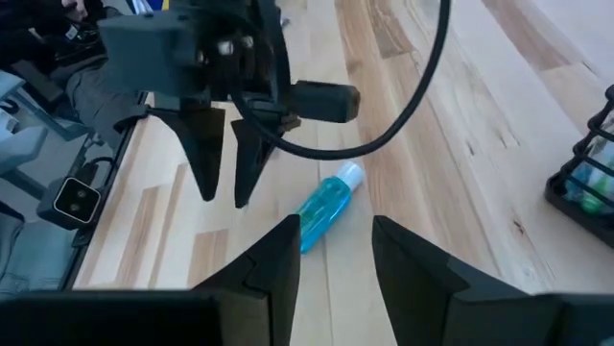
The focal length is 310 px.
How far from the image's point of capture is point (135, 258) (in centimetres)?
31.7

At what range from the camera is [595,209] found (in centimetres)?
20.1

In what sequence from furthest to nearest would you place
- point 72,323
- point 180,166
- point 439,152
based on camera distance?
point 180,166
point 439,152
point 72,323

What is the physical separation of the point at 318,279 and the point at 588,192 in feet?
0.625

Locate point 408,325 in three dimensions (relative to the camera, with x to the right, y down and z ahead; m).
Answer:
(0.025, 0.037, 0.075)

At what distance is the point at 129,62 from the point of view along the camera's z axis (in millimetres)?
145

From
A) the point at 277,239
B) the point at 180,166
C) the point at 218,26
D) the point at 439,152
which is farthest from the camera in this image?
the point at 180,166

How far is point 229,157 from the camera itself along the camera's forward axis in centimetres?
35.8

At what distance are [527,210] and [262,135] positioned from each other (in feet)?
0.659

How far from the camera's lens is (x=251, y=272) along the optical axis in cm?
6.6

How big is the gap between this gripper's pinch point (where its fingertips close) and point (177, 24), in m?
0.109

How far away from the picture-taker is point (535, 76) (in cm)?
29.3

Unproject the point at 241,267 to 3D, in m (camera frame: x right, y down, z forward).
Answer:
(-0.014, 0.021, 0.068)

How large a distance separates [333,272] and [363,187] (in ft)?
0.264

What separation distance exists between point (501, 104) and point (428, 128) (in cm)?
6.9

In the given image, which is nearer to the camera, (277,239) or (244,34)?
(277,239)

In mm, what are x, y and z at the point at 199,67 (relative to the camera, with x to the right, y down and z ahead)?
(-50, -49, 144)

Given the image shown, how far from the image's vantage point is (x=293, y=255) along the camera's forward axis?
8.2cm

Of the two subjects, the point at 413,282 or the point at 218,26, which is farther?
the point at 218,26

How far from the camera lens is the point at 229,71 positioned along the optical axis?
6.52 inches

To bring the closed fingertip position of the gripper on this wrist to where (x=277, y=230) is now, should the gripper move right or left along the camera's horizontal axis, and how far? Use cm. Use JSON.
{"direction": "left", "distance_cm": 1.9}

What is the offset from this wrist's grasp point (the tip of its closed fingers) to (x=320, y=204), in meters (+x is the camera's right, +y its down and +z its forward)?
(0.001, 0.007, 0.148)

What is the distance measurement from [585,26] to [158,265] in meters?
0.485

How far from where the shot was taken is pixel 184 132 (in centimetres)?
22.0

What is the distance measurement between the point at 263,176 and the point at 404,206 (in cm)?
14.5

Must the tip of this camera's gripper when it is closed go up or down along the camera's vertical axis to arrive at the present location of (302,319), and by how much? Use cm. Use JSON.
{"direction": "down", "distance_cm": 9.2}
